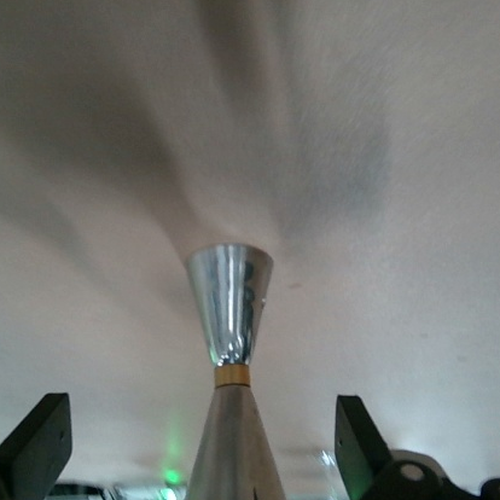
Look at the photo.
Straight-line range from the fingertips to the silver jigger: 2.7 cm.
